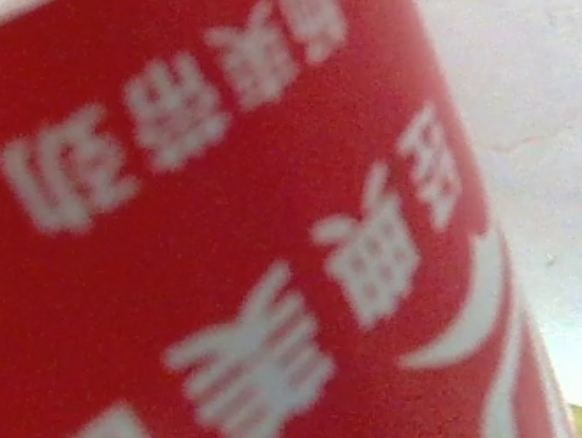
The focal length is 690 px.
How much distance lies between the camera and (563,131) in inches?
6.18

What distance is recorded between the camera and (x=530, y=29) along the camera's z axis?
0.153 meters

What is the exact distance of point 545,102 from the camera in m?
0.156

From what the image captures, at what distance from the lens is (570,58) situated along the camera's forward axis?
0.504 ft

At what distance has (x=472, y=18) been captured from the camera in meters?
0.154

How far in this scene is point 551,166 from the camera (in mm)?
159
